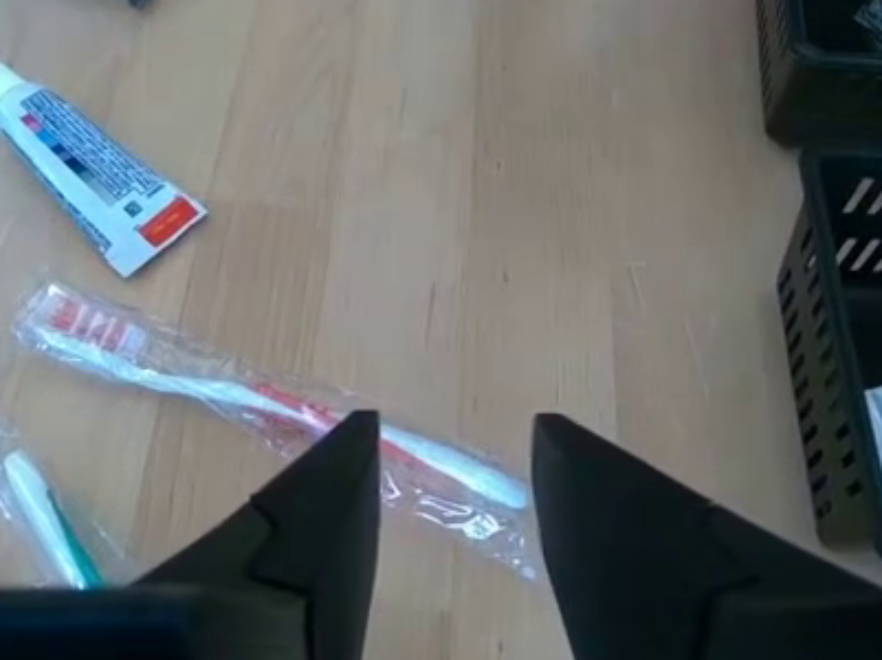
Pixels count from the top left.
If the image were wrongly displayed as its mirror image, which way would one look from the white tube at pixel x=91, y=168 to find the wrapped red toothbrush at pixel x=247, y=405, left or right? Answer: left
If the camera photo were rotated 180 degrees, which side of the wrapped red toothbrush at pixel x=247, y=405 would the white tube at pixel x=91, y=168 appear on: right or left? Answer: right
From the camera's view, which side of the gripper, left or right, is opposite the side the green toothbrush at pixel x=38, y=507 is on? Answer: right
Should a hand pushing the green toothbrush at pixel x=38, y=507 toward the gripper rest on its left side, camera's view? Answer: yes
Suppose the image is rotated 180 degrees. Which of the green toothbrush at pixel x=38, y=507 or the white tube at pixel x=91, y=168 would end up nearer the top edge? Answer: the green toothbrush
